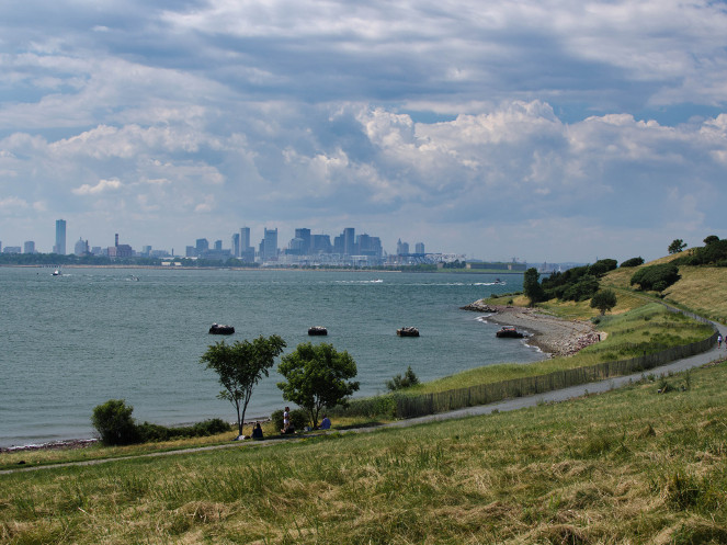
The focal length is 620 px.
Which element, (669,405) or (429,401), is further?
(429,401)

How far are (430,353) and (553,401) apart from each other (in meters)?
41.8

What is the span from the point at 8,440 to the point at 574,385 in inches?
1326

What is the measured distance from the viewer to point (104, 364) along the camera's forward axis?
205ft

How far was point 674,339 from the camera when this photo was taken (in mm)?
57890

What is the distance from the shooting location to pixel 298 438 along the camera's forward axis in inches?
1077

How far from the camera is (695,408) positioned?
18.2 metres

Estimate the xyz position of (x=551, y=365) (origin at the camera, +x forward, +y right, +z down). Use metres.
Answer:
(51.37, 15.50, 7.72)

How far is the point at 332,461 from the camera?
15024mm

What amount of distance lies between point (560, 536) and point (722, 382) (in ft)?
86.0

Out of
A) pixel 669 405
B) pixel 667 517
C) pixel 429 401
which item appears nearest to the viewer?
pixel 667 517

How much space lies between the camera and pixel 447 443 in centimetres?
1605

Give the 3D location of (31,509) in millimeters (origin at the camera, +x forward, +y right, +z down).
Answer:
(11052, -5952, 4246)

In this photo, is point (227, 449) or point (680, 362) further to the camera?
point (680, 362)

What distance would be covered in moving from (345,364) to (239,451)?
1194cm

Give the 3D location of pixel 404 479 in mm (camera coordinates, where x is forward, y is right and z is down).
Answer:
(11333, 740, 3791)

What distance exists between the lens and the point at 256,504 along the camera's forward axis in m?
10.2

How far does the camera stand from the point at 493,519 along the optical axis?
872cm

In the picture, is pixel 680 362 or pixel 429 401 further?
pixel 680 362

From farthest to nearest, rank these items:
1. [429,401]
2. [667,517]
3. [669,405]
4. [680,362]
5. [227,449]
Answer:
[680,362]
[429,401]
[227,449]
[669,405]
[667,517]

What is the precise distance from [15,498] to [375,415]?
2395 centimetres

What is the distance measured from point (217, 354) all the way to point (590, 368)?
2383 centimetres

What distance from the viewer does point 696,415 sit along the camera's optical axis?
16571 millimetres
